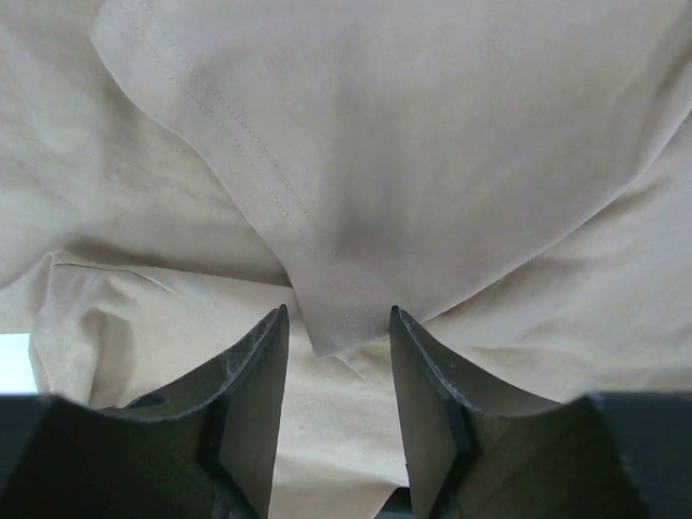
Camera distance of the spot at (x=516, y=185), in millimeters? About 170 millimeters.
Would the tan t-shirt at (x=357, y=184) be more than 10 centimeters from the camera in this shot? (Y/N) Y.
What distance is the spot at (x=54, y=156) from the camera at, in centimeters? About 17.0 centimeters.
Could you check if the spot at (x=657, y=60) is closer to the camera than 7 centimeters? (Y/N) N.
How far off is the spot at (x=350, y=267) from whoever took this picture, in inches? About 7.0 inches.
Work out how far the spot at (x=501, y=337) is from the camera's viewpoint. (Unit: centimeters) About 18.3 centimeters.
